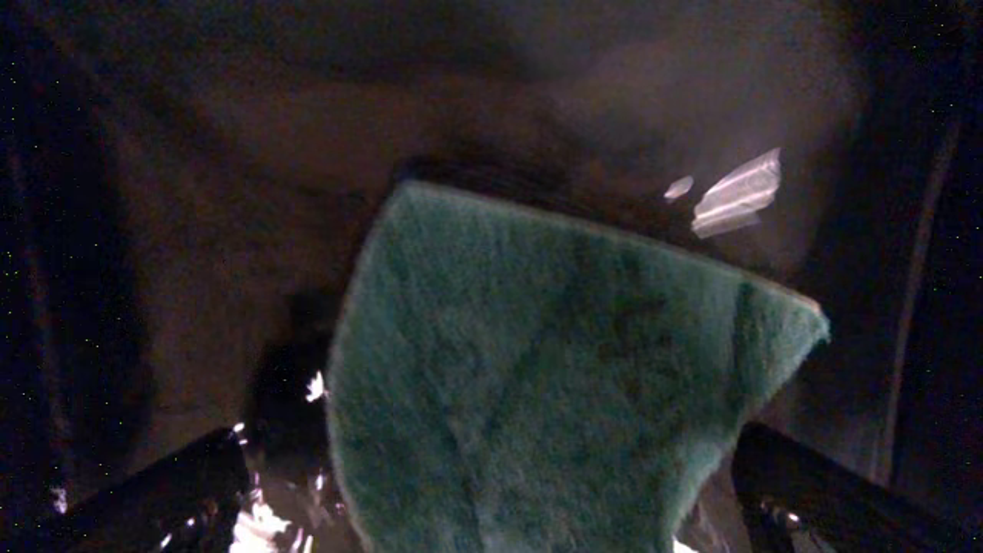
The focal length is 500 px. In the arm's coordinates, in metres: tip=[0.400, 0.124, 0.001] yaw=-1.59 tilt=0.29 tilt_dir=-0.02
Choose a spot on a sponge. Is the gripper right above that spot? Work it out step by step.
Sponge: at (561, 355)
Going straight down, the gripper lands at: (487, 454)
Gap right in the picture ~ 0.013 m
Gap up in the picture ~ 0.022 m
Picture right, in the arm's axes = (cos(yaw), sin(yaw)) = (cos(-1.59), sin(-1.59)) = (-0.019, -1.000)
Picture up, in the arm's axes = (-sin(yaw), cos(yaw)) = (1.000, -0.019)
Move = gap right * picture right + gap up * picture up = 0.013 * (-0.019, -1.000) + 0.022 * (1.000, -0.019) = (0.022, -0.013) m
Goal = tip + move = (0.400, 0.124) + (0.022, -0.013) = (0.422, 0.111) m
Distance to move = sqrt(0.022**2 + (-0.013)**2) = 0.026 m
Lined up (within 0.02 m)? 0.026 >= 0.02, so no
